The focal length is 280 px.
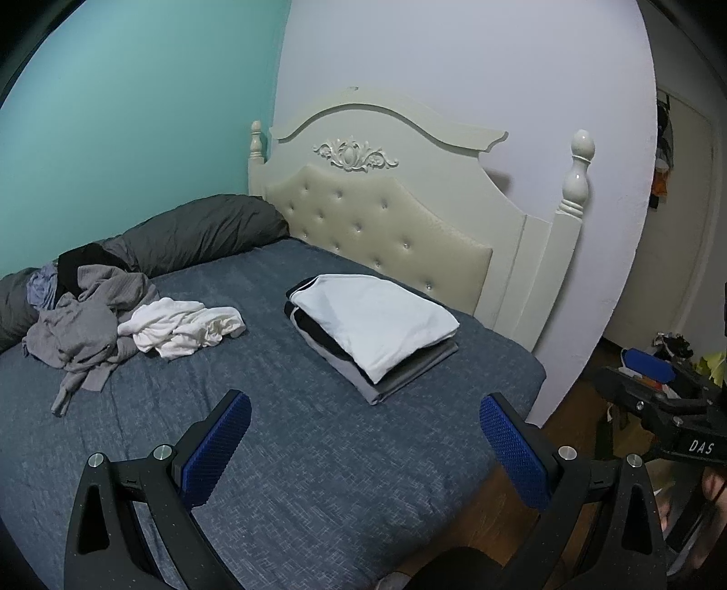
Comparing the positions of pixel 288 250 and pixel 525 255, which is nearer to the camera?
pixel 525 255

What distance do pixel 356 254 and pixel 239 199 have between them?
594mm

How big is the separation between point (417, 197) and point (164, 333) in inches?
29.55

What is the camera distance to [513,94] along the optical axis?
475 millimetres

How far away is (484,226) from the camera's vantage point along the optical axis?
0.643 metres

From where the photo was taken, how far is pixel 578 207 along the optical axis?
1.492 feet

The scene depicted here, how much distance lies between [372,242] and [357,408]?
1.847ft

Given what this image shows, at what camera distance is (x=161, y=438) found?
0.368 meters

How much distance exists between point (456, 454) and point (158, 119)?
153.5 cm

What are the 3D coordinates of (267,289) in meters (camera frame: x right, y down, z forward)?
(-0.303, -0.057, 0.840)

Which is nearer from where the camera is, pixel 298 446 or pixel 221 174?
pixel 298 446

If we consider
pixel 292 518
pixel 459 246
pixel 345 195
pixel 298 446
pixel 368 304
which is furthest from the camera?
pixel 345 195

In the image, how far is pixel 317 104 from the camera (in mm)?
813

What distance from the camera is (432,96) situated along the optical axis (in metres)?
0.622

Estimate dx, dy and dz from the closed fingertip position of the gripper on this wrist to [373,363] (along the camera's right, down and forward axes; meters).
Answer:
(0.016, 0.061, 0.338)

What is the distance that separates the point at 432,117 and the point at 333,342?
0.619m

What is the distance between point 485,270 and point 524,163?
0.309 m

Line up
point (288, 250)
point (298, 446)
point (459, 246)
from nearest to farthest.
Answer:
point (298, 446) → point (459, 246) → point (288, 250)

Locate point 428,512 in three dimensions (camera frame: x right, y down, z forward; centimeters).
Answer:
(9.3, 29.8, 31.9)

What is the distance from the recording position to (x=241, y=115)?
1047 millimetres

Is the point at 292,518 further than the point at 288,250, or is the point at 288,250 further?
the point at 288,250

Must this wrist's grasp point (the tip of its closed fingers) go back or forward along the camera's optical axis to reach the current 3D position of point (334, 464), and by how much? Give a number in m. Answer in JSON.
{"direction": "forward", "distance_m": 0.256}

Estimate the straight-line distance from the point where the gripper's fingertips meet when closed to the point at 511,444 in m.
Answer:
0.073

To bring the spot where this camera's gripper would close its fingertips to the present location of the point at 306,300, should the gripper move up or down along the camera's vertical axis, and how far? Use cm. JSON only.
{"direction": "up", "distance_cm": 5.1}

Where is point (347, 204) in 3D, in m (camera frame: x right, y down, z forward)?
(-0.057, -0.348, 0.901)

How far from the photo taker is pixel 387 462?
39.2 cm

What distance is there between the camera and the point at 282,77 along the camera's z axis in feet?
3.203
